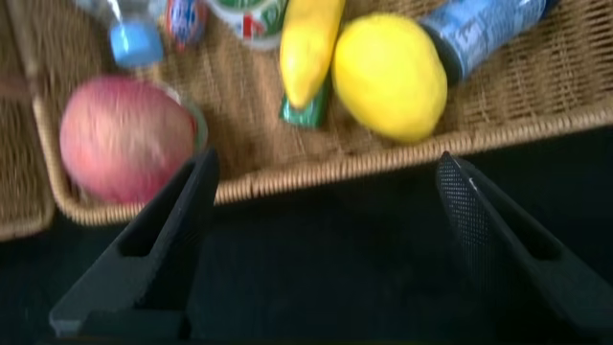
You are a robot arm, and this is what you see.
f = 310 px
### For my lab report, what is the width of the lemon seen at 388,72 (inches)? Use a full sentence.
To grasp the lemon seen at 388,72, the gripper must open about 2.8 in.

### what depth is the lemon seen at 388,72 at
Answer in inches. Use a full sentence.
Relative to the camera, the lemon seen at 388,72 sits at a depth of 6.9 in.

